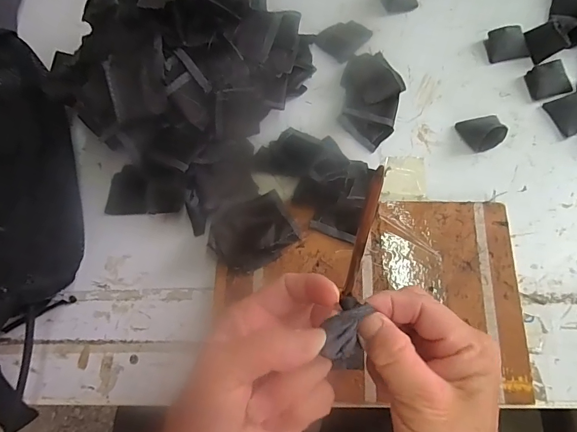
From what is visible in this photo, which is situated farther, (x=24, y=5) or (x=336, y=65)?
(x=24, y=5)

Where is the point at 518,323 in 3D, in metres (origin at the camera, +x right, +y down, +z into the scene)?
(0.202, 0.094, 0.333)

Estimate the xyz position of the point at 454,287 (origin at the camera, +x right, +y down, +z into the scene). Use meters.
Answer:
(0.150, 0.064, 0.347)

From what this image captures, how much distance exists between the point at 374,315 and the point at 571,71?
411 mm

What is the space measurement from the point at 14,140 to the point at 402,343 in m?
0.390

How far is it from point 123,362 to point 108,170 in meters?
0.197

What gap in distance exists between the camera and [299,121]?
1.406 feet

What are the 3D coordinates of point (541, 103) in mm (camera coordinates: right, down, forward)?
(276, -123, 413)

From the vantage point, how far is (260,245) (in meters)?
0.351

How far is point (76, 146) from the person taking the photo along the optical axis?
1.427 feet

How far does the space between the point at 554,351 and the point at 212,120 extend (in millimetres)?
374

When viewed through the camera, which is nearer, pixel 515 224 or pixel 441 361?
pixel 441 361

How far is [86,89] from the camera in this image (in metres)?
0.358

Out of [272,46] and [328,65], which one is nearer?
[272,46]

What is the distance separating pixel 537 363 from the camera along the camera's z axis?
0.331m

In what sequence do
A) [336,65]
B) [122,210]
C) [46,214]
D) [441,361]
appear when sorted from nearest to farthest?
[441,361]
[46,214]
[122,210]
[336,65]

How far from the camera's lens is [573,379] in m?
0.325

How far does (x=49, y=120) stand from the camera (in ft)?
1.299

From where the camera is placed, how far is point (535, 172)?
0.389 meters

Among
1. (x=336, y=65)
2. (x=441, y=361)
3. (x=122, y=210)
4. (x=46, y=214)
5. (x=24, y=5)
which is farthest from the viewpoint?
(x=24, y=5)

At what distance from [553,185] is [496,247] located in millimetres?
100

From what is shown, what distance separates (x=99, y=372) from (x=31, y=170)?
0.625 feet

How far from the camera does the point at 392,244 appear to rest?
0.364 metres
